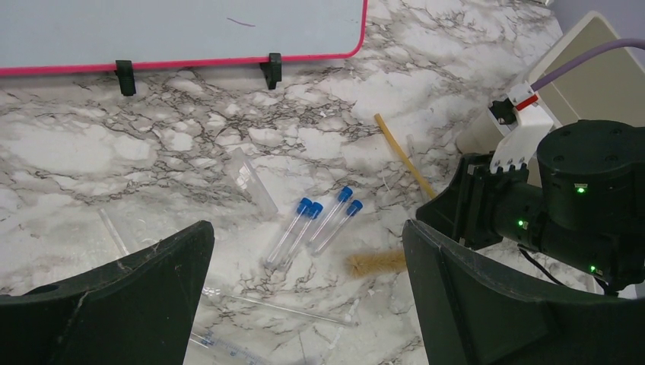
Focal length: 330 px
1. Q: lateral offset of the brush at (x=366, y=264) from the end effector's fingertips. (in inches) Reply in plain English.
2.2 inches to the right, more or less.
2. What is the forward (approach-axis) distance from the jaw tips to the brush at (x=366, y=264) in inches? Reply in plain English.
3.7 inches in the pointing direction.
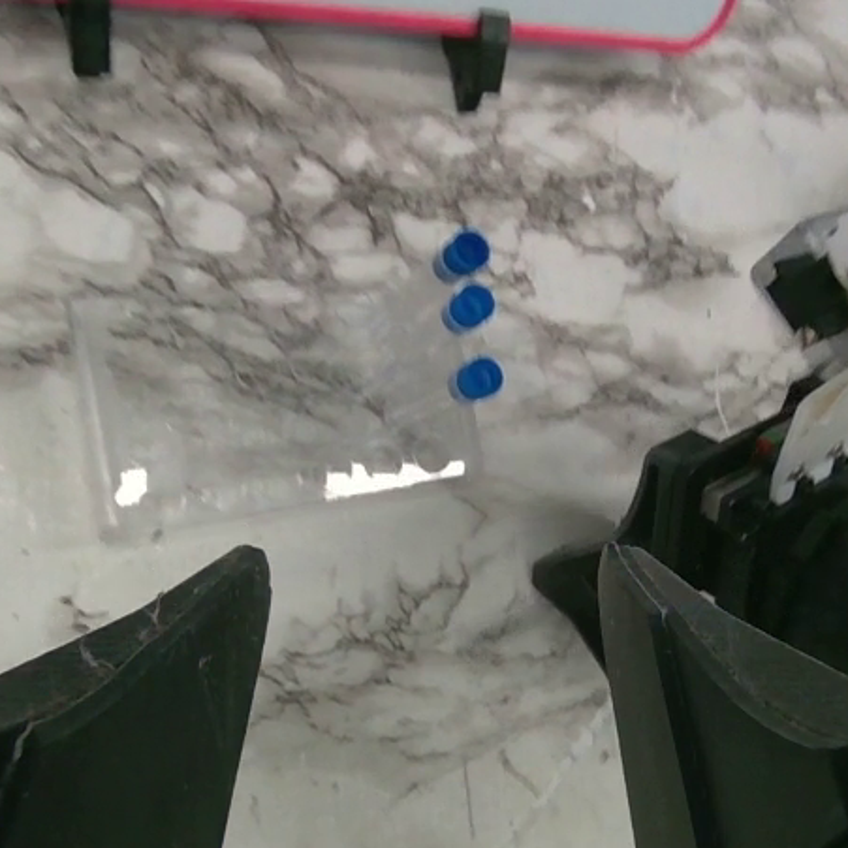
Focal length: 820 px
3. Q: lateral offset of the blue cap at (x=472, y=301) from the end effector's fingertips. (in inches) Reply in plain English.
0.3 inches to the right, more or less.
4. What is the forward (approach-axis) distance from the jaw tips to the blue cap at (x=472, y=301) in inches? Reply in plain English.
4.7 inches in the pointing direction.
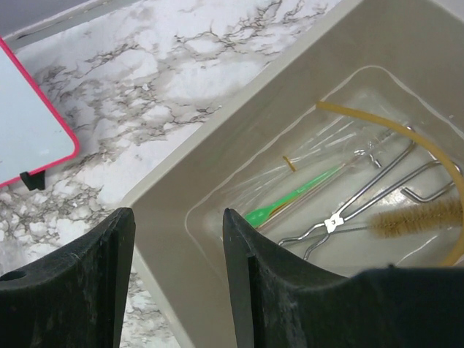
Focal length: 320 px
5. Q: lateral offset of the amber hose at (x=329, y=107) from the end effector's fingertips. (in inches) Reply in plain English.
5.8 inches to the right, more or less.
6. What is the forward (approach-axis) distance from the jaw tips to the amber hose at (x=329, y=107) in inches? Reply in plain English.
6.9 inches in the pointing direction.
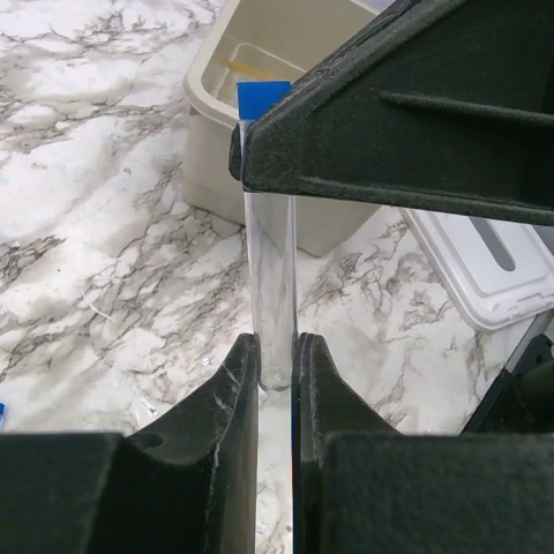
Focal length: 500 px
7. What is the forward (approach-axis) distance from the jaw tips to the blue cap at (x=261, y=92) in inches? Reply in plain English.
1.1 inches in the pointing direction.
